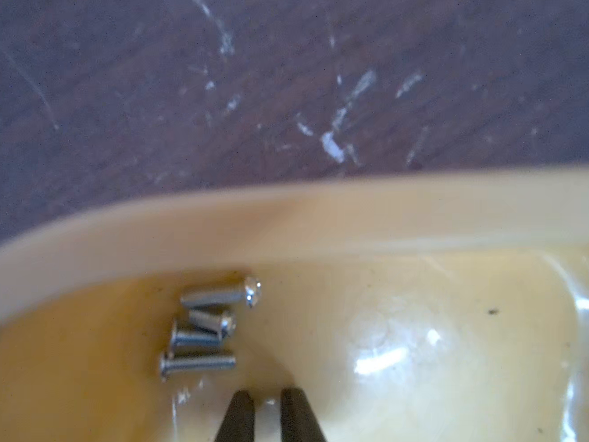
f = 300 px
In the camera picture, the jaws need to travel toward the screw located at column 246, row 291 by going up.
Measured along the approach axis, the fingertips are short of the screw located at column 246, row 291 by 1 cm.
